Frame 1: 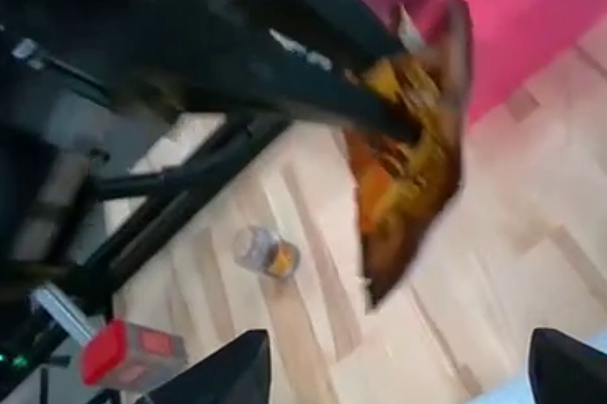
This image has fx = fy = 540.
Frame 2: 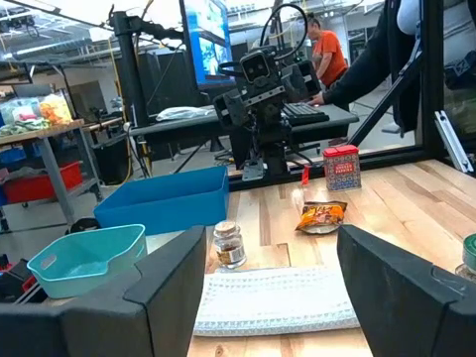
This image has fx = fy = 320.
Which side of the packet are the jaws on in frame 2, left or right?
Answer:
left
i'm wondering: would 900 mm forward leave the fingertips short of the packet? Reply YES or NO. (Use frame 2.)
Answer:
NO.
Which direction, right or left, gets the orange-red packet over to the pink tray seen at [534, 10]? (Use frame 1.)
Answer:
right
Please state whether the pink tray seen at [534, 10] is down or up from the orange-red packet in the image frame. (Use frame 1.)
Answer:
up
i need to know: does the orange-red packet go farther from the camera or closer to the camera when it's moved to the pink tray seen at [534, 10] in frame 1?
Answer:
farther
